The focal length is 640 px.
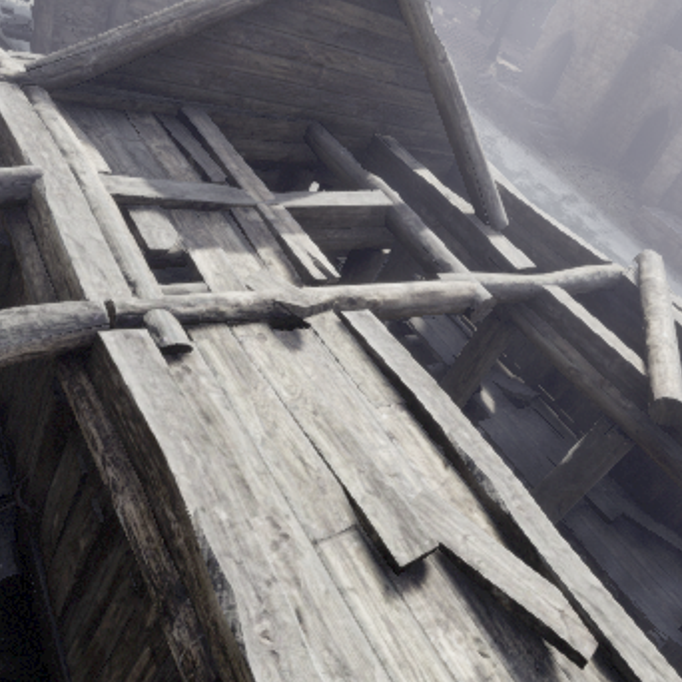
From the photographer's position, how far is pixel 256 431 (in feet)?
16.7

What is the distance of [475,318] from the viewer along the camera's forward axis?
836 centimetres

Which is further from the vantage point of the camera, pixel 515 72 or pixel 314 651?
pixel 515 72

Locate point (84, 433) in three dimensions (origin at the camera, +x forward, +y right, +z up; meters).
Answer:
(5.11, -1.98, -0.70)

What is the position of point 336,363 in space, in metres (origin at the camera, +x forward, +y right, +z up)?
(6.14, -0.04, -0.20)

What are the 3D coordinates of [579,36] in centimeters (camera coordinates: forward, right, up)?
(3334, 1306, 1667)

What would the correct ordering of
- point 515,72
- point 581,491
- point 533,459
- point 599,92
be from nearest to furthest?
1. point 581,491
2. point 533,459
3. point 599,92
4. point 515,72

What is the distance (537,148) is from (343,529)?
1289 inches

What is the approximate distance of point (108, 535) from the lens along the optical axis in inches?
207

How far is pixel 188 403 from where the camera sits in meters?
4.90

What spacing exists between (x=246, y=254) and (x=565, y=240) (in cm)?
690

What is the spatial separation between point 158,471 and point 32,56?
26.8 ft

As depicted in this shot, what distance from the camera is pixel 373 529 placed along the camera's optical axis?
15.4ft

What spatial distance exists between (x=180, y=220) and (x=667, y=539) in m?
9.09

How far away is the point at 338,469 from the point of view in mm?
5025

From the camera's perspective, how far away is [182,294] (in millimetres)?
6262

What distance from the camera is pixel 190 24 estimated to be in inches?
329

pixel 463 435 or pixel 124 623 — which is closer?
pixel 124 623

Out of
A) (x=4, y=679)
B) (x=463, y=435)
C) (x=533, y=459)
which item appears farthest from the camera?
(x=533, y=459)

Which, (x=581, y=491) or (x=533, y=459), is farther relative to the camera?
(x=533, y=459)

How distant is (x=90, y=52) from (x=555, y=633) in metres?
8.17

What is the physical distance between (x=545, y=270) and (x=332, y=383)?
294 inches

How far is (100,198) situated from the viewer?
652 centimetres
